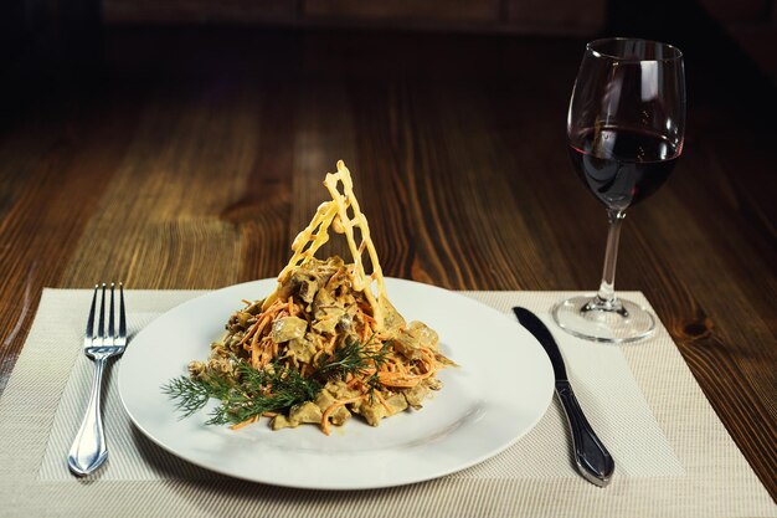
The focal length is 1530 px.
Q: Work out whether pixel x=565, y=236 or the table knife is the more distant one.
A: Pixel x=565, y=236.
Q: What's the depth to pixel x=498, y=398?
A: About 973 mm.
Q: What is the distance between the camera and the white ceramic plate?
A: About 920 mm.
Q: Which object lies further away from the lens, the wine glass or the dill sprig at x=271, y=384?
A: The wine glass.
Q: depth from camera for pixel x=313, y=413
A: About 933 mm.
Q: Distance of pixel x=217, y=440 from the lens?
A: About 916 mm.
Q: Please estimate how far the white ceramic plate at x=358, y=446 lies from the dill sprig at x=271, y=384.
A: About 71 mm.
